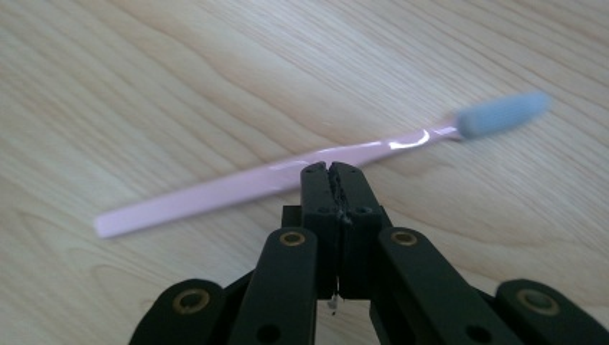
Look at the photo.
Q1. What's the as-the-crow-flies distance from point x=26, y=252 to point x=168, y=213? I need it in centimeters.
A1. In the real scene, point x=26, y=252 and point x=168, y=213 are separated by 8.1 cm, point to point.

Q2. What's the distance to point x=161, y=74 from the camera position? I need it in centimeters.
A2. Judging by eye, point x=161, y=74 is 13.6 cm from the camera.

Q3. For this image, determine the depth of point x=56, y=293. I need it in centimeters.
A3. The picture puts point x=56, y=293 at a depth of 15.4 cm.

